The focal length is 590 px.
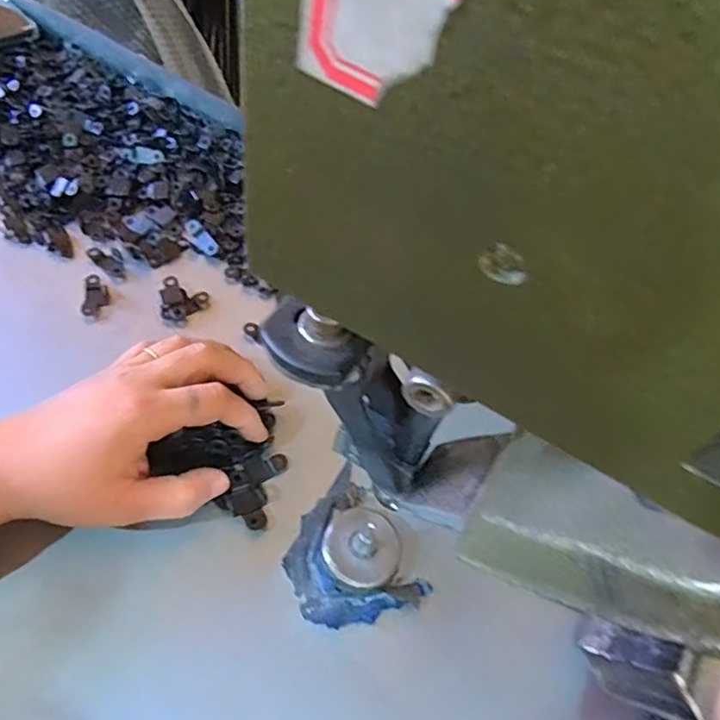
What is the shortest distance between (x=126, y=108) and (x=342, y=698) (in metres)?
0.46

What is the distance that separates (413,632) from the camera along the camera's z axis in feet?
0.97

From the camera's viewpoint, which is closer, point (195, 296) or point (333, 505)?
point (333, 505)

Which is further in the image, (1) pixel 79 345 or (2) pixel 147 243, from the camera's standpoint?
(2) pixel 147 243

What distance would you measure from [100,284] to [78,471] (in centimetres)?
16.7

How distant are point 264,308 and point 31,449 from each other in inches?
7.05

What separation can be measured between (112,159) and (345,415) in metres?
0.36

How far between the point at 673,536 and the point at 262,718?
0.23 m

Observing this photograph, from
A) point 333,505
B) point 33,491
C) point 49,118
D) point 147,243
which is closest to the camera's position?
point 33,491

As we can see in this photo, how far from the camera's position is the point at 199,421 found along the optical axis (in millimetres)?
298

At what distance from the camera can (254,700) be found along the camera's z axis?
0.28 metres

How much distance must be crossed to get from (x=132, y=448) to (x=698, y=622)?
241 millimetres

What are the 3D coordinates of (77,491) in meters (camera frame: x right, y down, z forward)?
(-0.134, 0.062, 0.272)

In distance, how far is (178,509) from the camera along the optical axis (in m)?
0.29

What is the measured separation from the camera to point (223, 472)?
313 mm

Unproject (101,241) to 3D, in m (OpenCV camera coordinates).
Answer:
(-0.187, -0.085, 0.415)

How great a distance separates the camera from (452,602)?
1.008ft

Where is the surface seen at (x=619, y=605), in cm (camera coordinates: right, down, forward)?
(5.3, 5.0, 12.4)

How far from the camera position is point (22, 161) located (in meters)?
0.45

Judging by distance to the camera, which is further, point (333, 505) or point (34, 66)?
point (34, 66)

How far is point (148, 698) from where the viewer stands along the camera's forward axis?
26.9 cm

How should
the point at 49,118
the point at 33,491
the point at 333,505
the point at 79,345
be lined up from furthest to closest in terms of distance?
the point at 49,118 → the point at 79,345 → the point at 333,505 → the point at 33,491

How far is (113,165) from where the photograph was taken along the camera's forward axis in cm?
44.4
